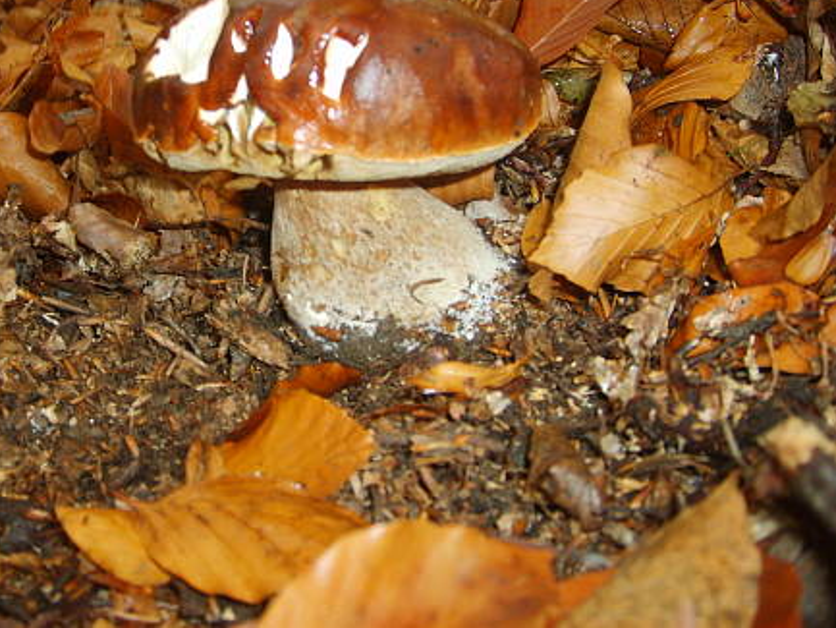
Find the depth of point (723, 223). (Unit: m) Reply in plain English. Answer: The estimated depth of point (723, 223) from the camera is 0.444m.
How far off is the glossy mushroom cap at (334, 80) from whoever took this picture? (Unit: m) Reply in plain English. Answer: The distance between the lens and the glossy mushroom cap at (334, 80) is 0.389m.
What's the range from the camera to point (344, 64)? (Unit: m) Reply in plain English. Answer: Along the camera's viewing axis, point (344, 64) is 0.390m out.
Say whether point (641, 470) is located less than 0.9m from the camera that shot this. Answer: Yes
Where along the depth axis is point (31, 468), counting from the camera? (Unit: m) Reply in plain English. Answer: Point (31, 468) has a depth from the camera of 0.422m.
